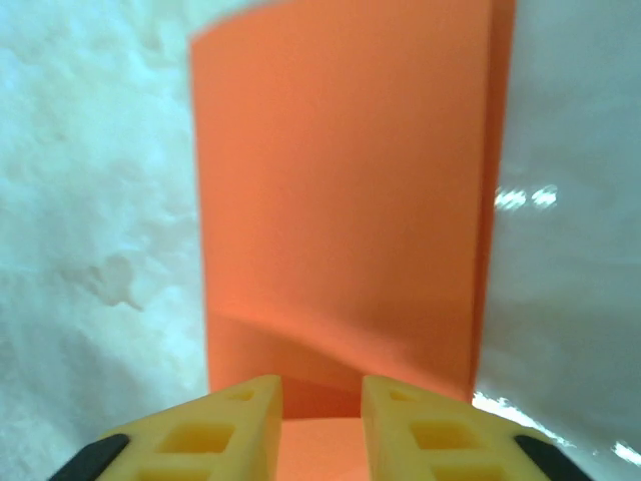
[INFO] nearest pick (pixel [553, 245], the orange paper located at [341, 200]): pixel [553, 245]
[INFO] pixel [353, 349] range from camera: 11.7 cm
[INFO] est. distance pixel [353, 169] to the orange paper located at [341, 200]: 0.9 cm
[INFO] pixel [390, 453] z distance from camera: 6.2 cm
[INFO] farther one between pixel [381, 384] and pixel [3, 284]: pixel [3, 284]
[INFO] pixel [532, 382] distance from lens: 9.3 cm
[INFO] pixel [353, 169] camera distance: 10.8 cm
